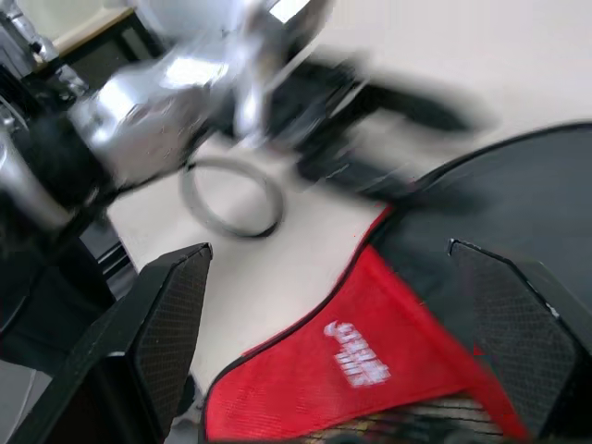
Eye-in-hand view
I need the depth offset of pixel (284, 129) relative to pixel (472, 253), please.
a) 5.4 centimetres b) 11.1 centimetres c) 2.6 centimetres
b
I need the depth offset of pixel (287, 56) relative to pixel (522, 351), please.
a) 23.6 centimetres b) 12.4 centimetres
b
I need the depth offset of pixel (139, 231) relative to pixel (301, 140), please.
a) 27.0 centimetres b) 95.2 centimetres c) 50.7 centimetres d) 14.3 centimetres
d
Distance between pixel (284, 129) and pixel (287, 56) please
a) 11.3 centimetres b) 5.5 centimetres c) 7.9 centimetres d) 3.8 centimetres
d
Between pixel (522, 351) and pixel (472, 253), what's the distance?
a) 24.9 centimetres b) 5.8 centimetres c) 2.8 centimetres d) 12.1 centimetres
c
How far off is pixel (413, 103) from whoever took this picture?
a) 21.8 centimetres b) 42.9 centimetres c) 84.2 centimetres
a
